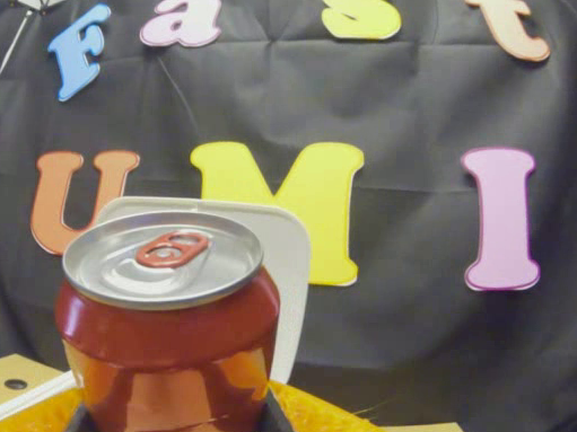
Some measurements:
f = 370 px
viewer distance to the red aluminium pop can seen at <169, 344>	7.1 cm
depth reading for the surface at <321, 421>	10.3 cm
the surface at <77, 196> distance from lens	78.2 cm
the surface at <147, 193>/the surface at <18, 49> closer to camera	the surface at <147, 193>
